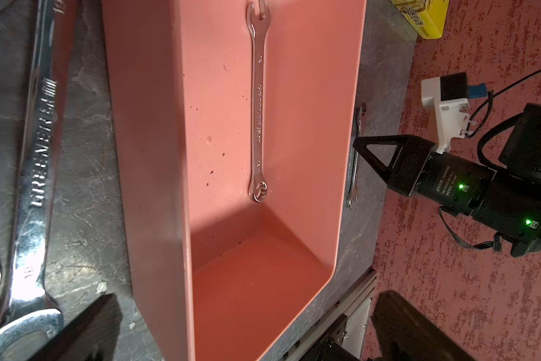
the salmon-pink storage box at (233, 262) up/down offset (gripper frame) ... 11.0 cm down.
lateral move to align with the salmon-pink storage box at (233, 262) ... 1.3 cm left.
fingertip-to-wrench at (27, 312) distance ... 13.1 cm.
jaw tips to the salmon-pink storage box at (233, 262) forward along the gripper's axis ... 11.8 cm.
